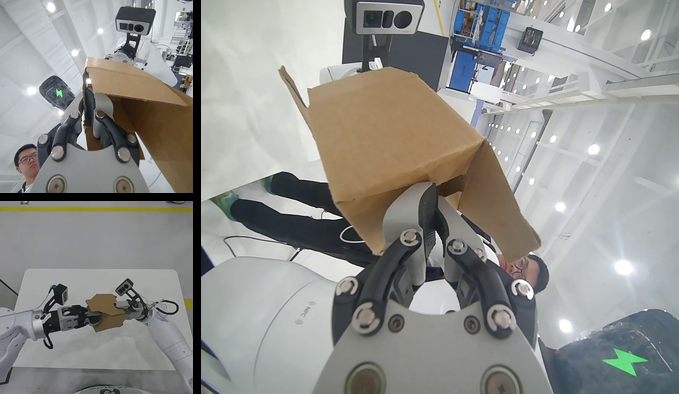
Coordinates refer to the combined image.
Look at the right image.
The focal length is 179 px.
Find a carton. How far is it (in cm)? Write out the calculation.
Location: (380, 142)
Edges: (342, 212), (483, 137)
Span in the image = √((483 - 342)² + (212 - 137)²) = 160 px
True span ≈ 10.5 cm
Distance = focal length · true span / span in the image = 179 · 10.5 / 160 = 11.7 cm
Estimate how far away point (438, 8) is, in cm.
328.6
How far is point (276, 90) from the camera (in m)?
0.359
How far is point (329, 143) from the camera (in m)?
0.119
